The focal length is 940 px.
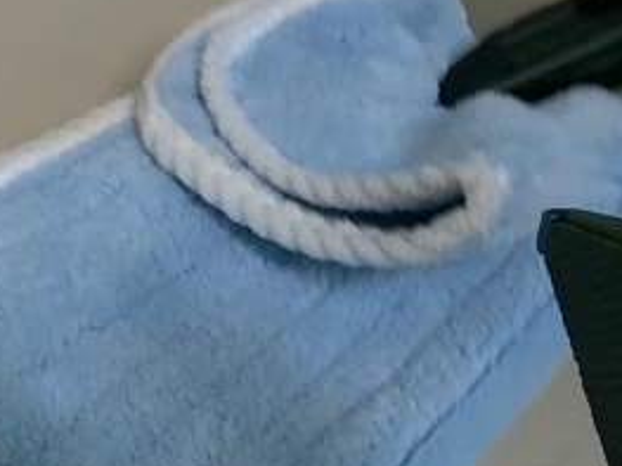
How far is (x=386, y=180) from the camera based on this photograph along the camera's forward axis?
0.218m

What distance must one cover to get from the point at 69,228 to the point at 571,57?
0.144 metres

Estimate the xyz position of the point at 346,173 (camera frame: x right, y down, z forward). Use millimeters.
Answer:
(8, -14, 220)

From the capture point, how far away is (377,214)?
218 millimetres

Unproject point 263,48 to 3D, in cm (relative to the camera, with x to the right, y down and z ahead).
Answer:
(-1.2, -4.7, 23.8)

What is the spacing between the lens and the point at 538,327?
0.212m

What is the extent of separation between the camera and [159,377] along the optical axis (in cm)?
17.5

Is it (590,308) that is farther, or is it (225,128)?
(225,128)

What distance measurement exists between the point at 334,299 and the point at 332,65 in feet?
0.251

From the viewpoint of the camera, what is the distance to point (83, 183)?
19.8 centimetres

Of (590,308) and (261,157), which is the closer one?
(590,308)

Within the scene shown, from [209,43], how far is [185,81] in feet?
0.046

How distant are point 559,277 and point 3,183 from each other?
12.1 cm

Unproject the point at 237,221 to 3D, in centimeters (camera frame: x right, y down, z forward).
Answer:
(-1.6, -0.3, 20.5)

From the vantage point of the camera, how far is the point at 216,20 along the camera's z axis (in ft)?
0.809

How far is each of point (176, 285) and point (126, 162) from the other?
0.033m

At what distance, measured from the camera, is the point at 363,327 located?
0.197 meters

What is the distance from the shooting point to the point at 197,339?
184 millimetres

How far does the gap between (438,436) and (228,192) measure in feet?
0.213

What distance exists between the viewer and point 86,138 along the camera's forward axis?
0.675ft

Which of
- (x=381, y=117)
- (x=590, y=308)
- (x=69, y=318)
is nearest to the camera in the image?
(x=590, y=308)

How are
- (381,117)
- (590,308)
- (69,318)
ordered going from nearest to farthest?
(590,308)
(69,318)
(381,117)
